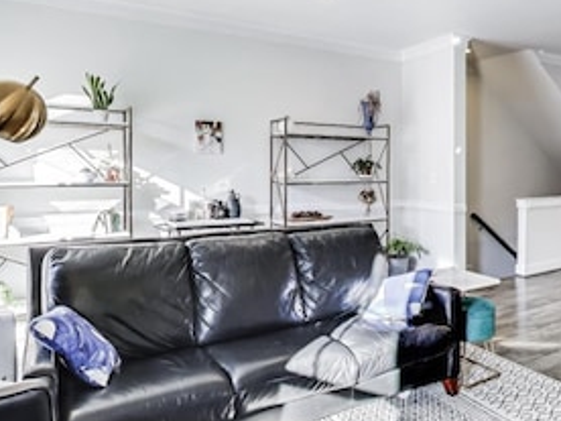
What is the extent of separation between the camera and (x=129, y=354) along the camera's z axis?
9.39 ft

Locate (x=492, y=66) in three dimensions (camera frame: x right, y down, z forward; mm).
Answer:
(2726, -1858, 6671)

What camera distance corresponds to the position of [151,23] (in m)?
5.25

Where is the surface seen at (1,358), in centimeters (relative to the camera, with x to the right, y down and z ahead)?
(-116, 65, 275)

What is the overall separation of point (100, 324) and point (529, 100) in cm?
604

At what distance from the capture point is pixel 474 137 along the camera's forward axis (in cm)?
712

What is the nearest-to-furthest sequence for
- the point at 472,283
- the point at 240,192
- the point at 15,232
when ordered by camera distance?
the point at 472,283
the point at 15,232
the point at 240,192

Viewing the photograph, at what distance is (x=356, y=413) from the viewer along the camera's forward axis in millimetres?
2938

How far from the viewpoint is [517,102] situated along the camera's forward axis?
7.03 m

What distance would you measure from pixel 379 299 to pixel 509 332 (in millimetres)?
1544

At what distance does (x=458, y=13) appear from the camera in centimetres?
468

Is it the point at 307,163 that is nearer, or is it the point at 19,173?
the point at 19,173

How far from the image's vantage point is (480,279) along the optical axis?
155 inches

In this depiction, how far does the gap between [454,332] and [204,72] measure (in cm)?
359

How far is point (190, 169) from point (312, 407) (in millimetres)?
3241

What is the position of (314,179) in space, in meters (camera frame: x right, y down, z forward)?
(0.41, -0.33, 6.00)

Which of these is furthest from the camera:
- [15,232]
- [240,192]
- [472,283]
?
[240,192]

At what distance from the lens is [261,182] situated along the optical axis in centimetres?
575

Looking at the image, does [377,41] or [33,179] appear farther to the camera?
[377,41]

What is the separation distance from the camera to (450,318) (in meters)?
2.99

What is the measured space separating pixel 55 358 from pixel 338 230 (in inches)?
68.5

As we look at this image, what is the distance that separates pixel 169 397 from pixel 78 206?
10.1ft

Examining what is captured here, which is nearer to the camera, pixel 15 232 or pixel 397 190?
pixel 15 232
